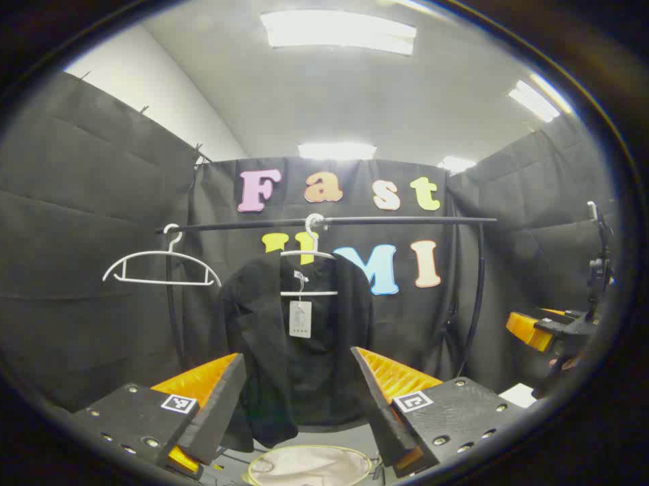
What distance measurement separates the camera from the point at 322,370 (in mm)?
474

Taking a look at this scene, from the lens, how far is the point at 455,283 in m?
1.025

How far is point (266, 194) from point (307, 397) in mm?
1266

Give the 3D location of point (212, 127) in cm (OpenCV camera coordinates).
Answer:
(-124.7, -156.8, 192.8)

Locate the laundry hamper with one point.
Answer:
(309,465)

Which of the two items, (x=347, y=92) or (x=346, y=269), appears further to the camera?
(x=347, y=92)

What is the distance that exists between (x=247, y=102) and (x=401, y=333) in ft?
9.944

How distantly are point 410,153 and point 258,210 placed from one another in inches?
115.32

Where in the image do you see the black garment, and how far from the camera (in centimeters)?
(295, 345), 45.5 centimeters

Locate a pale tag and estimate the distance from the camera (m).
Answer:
(299, 319), 0.444 m

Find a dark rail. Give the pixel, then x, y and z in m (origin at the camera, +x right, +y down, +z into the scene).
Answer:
[334, 222], at (0.025, -0.055, 0.504)

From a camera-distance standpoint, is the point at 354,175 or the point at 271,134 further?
the point at 271,134

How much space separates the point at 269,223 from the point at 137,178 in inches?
37.07

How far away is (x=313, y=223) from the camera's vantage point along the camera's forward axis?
499 mm

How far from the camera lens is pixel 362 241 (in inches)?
46.92

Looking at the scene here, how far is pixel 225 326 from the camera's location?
330 millimetres

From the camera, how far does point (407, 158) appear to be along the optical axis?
3.201m

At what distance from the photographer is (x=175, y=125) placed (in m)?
1.275

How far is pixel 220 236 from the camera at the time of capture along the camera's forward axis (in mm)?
1202

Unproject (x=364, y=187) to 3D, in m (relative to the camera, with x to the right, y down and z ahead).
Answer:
(0.260, -0.390, 1.303)

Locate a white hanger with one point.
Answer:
(310, 254)

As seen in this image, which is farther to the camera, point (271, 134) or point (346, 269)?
point (271, 134)
